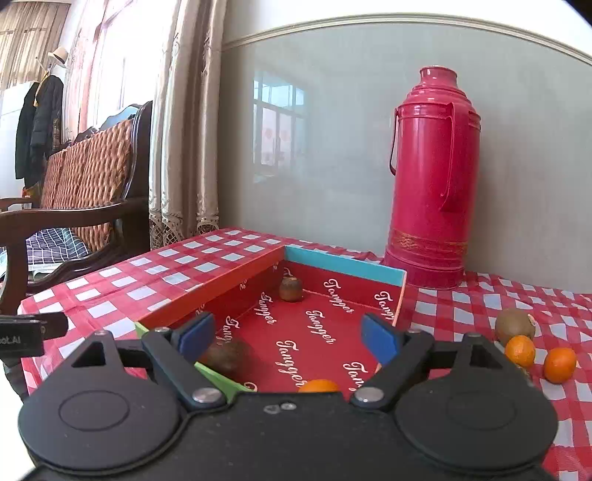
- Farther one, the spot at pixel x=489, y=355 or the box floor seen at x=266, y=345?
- The box floor seen at x=266, y=345.
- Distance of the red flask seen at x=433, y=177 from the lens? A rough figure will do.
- 345mm.
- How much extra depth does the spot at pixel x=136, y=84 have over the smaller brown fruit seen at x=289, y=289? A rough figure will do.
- 637mm.
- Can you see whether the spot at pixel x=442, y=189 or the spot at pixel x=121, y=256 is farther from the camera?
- The spot at pixel x=121, y=256.
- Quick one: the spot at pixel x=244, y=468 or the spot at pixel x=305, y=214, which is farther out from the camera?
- The spot at pixel x=305, y=214.
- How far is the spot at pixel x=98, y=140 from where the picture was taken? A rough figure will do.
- 829mm.
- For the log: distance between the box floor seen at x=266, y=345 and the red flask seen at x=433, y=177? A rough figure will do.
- 313mm.
